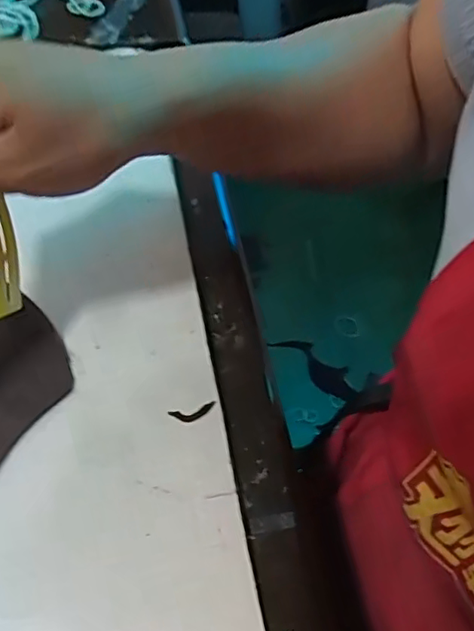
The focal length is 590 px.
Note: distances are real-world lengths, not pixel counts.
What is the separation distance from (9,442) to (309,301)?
106.7cm

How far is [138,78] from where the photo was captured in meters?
0.293

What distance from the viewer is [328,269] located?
4.483 feet

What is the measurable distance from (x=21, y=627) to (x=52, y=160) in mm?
208

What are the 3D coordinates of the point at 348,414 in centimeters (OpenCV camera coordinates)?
(8.2, 7.5, 43.8)

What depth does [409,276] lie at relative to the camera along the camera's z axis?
1382mm

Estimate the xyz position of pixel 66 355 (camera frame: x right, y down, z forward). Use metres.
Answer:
(-0.097, 0.024, 0.336)

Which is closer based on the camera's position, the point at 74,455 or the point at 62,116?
the point at 62,116

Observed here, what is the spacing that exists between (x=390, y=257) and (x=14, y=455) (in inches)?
46.78

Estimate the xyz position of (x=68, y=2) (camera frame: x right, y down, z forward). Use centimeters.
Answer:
(-14.1, -24.7, 54.9)

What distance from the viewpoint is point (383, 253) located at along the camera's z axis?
138.1 cm

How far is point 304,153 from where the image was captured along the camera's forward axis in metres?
0.357

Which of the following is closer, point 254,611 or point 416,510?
point 254,611

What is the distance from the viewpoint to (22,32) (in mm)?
526

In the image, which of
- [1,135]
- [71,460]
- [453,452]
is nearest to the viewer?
[453,452]

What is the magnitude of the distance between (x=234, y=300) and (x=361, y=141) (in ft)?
0.368

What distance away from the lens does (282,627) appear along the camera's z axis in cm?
26.0

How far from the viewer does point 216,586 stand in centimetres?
26.6

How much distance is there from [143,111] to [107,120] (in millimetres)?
19

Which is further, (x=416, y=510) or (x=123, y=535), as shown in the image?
(x=416, y=510)

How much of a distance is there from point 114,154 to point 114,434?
13.6 cm

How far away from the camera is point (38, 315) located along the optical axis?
0.345m

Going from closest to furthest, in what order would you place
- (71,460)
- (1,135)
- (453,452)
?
(453,452) < (1,135) < (71,460)
